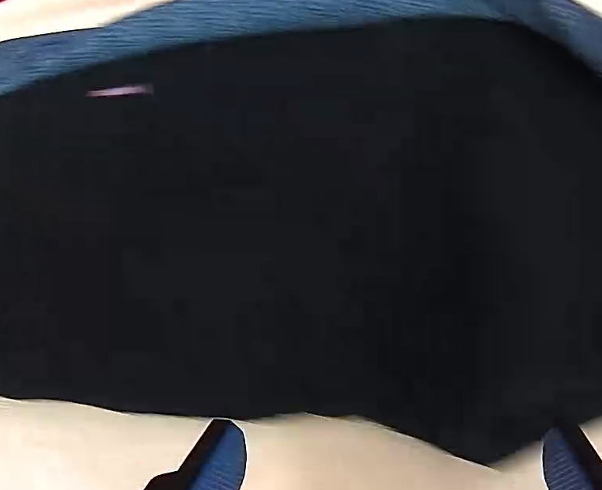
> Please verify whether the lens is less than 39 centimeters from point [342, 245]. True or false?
True.
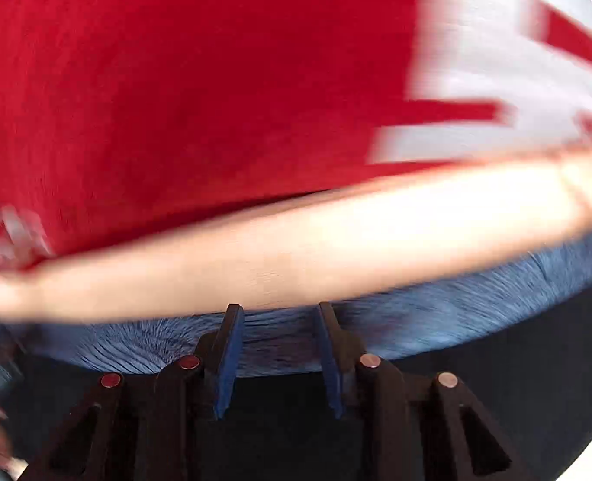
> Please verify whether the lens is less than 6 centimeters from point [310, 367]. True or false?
False.
